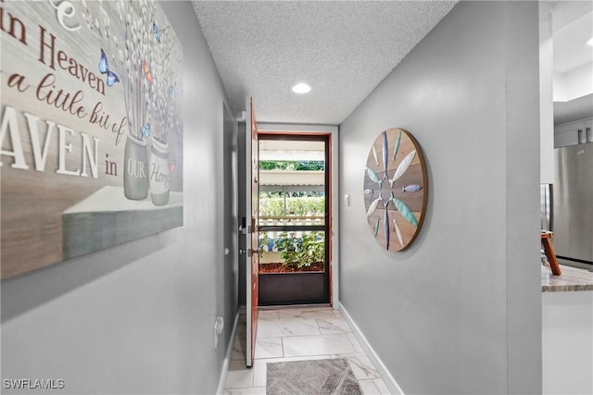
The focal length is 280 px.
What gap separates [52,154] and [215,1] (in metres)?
1.28

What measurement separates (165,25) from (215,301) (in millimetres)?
1662

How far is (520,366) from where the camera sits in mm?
1123

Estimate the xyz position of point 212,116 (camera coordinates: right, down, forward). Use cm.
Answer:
(-56, -54, 190)

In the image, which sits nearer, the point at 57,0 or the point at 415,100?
the point at 57,0

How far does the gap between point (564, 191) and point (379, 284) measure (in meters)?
2.19

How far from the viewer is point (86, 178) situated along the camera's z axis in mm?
486

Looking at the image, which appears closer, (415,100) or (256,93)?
(415,100)

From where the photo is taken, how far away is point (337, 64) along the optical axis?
1.99 metres

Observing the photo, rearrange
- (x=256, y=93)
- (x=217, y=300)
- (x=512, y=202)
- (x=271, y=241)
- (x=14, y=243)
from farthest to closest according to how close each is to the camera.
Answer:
(x=271, y=241) > (x=256, y=93) > (x=217, y=300) > (x=512, y=202) > (x=14, y=243)

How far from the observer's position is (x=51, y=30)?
410 millimetres

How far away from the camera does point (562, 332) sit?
1.34 m

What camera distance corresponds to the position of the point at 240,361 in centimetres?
251

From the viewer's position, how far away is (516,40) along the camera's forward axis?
1.12 meters

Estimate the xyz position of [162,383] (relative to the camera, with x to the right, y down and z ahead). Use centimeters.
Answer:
(-45, 63, 97)

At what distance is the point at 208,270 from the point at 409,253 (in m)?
1.27

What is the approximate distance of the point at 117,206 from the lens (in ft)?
1.94

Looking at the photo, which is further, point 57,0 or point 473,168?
point 473,168

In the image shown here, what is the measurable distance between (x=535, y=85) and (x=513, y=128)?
197 mm

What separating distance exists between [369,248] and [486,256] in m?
1.37

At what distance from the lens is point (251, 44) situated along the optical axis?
68.4 inches

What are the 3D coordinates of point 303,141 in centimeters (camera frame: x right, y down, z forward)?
(9, -76, 382)

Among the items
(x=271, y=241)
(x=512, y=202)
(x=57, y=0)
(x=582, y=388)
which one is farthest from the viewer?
(x=271, y=241)
